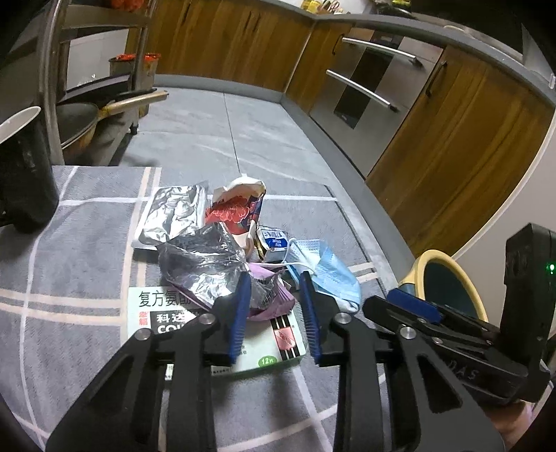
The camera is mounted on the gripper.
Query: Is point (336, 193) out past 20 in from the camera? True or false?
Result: True
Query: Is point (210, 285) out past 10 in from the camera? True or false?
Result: False
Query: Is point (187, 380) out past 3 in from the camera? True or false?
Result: False
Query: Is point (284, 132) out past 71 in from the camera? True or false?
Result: False
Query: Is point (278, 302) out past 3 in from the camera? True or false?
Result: True
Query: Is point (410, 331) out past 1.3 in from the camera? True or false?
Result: True
